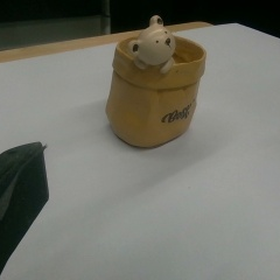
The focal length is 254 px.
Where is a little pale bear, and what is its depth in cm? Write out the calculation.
Pixel: (152, 42)
Opposite edges: (140, 66), (169, 32)
Apparent size = √((169 - 140)² + (66 - 32)²) = 45 px
Actual size ≈ 3.0 cm
Depth = focal length × actual size / apparent size = 254 × 3.0 / 45 = 16.9 cm
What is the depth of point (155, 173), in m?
0.21
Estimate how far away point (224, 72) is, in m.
0.37
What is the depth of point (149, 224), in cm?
17.1
